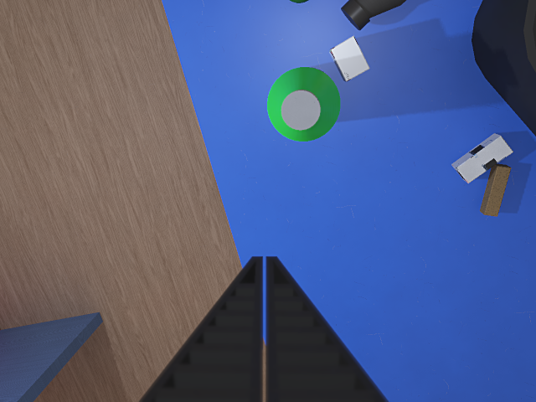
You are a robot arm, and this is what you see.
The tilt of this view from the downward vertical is 18°.
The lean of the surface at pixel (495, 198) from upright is 90°.
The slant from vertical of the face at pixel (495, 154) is 90°.
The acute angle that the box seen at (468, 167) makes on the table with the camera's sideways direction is 41°.
